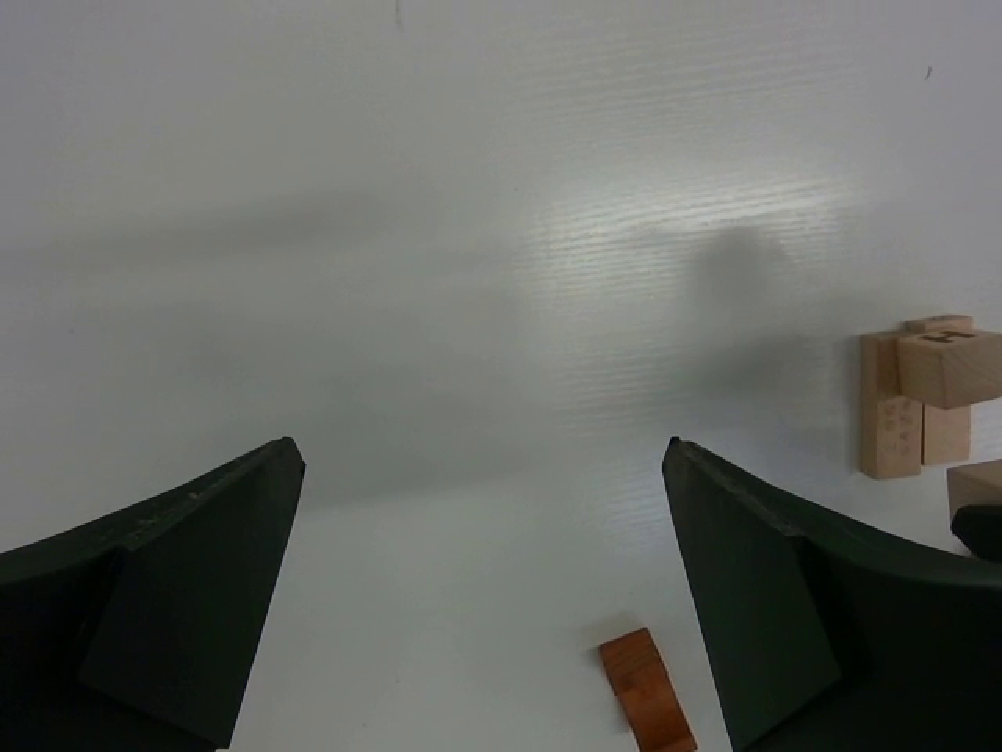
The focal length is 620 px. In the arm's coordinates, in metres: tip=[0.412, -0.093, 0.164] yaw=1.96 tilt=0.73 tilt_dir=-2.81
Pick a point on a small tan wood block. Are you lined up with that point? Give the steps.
Small tan wood block: pixel (888, 415)
Where the gripper would land if lowered vertically: (475, 369)
Gap right in the picture ~ 0.207 m
Gap up in the picture ~ -0.024 m
Picture right, in the arm's axes = (cos(yaw), sin(yaw)) = (cos(1.96), sin(1.96)) = (-0.379, 0.925)
Picture up, in the arm's axes = (-sin(yaw), cos(yaw)) = (-0.925, -0.379)
Move = gap right * picture right + gap up * picture up = 0.207 * (-0.379, 0.925) + (-0.024) * (-0.925, -0.379) = (-0.056, 0.201) m
Goal = tip + move = (0.412, -0.093) + (-0.056, 0.201) = (0.356, 0.108) m
Length of the move = sqrt((-0.056)**2 + 0.201**2) = 0.209 m
Lined up (within 0.02 m)? 0.209 >= 0.02, so no
